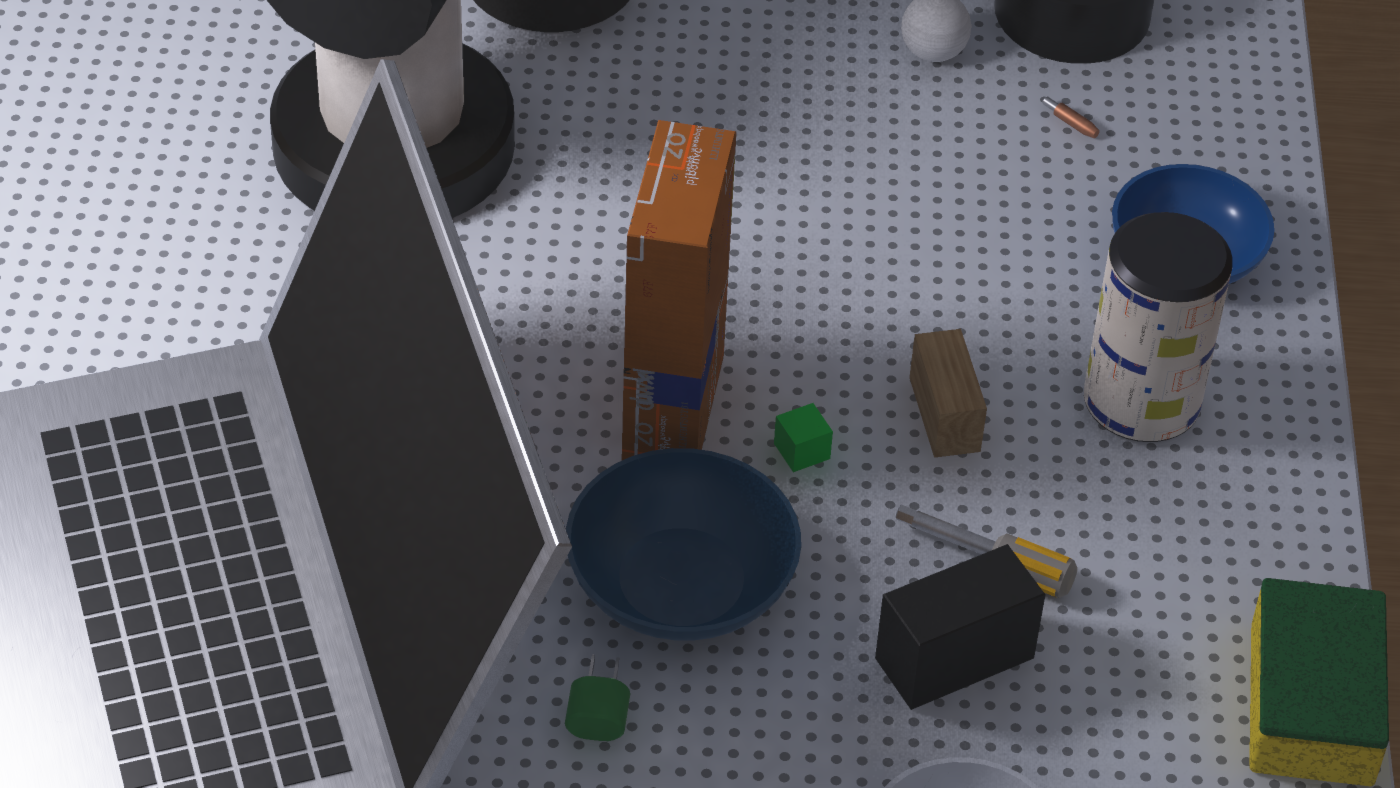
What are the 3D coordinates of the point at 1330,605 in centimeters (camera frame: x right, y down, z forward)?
(32.6, 10.9, 170.0)

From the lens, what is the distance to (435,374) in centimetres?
162.6

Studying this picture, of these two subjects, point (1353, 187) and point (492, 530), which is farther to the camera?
point (1353, 187)

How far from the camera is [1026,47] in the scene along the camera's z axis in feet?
6.671

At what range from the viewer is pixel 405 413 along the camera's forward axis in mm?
1655

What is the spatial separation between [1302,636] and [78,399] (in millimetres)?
671

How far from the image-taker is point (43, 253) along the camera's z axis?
1.891 meters

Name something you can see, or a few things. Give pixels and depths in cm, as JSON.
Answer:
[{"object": "laptop", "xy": [281, 521], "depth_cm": 175.0}, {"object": "charger", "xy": [597, 706], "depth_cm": 166.3}]

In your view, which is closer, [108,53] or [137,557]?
[137,557]

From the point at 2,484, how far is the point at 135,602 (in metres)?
0.112

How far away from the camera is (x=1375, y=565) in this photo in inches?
106.91

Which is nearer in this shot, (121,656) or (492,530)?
(492,530)

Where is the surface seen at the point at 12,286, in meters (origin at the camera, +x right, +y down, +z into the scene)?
(-0.392, -0.061, 1.873)

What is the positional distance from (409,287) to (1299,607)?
1.597ft

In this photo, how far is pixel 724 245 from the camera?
1.755 metres

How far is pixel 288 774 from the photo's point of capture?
64.60 inches

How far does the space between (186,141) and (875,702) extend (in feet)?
1.854

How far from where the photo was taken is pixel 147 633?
169.8cm
